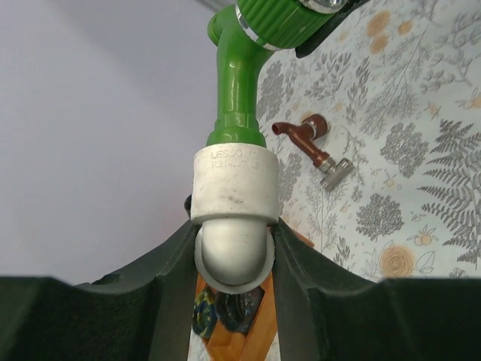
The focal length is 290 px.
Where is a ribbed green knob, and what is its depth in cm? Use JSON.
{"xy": [282, 24], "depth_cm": 11.5}
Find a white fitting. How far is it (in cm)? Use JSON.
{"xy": [234, 207], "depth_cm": 11.4}
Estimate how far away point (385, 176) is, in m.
0.368
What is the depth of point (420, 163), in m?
0.336
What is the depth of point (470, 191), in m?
0.288
